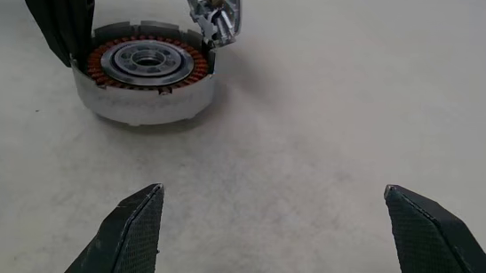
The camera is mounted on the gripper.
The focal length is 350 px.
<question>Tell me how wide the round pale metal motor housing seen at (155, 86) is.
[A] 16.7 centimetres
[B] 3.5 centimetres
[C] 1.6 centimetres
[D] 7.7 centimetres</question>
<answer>D</answer>
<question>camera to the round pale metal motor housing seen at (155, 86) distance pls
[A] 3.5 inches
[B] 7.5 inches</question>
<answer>B</answer>
